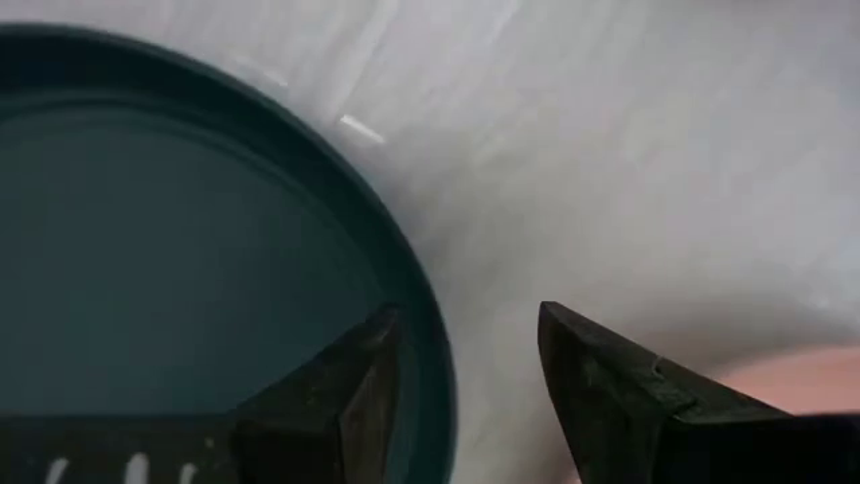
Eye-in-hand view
Input: Given the gripper's current pointing direction, how far ahead of the fingertips is the dark plate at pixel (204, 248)?
Output: 3.7 cm
Input: How much lateral travel brings the tool tip in line with the dark plate?
Output: Left: 8.5 cm
Input: How far above or below the gripper's pointing line does the dark plate sit in the in-hand camera?
Output: Up: 0.6 cm
